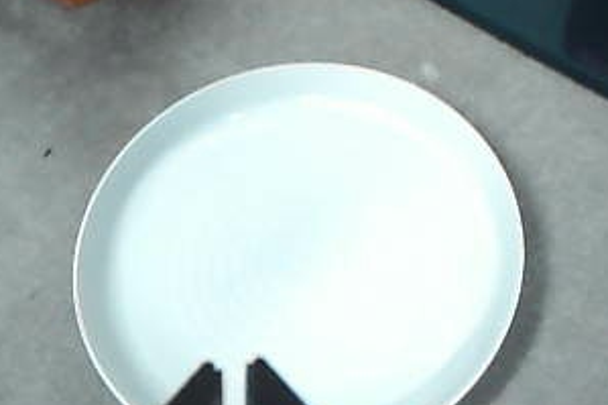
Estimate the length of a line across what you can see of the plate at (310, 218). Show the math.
True span ≈ 18.6 cm
Edge pixels: (73, 273), (524, 251)
Span in pixels = √((524 − 73)² + (273 − 251)²) = 452 px
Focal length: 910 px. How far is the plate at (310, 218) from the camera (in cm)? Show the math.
Distance = focal length × true span / span in pixels = 910 × 18.6 / 452 = 37.4 cm
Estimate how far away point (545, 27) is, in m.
0.427
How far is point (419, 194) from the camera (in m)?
0.394
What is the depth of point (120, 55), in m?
0.478
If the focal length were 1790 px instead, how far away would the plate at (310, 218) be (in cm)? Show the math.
Distance = focal length × true span / span in pixels = 1790 × 18.6 / 452 = 73.7 cm
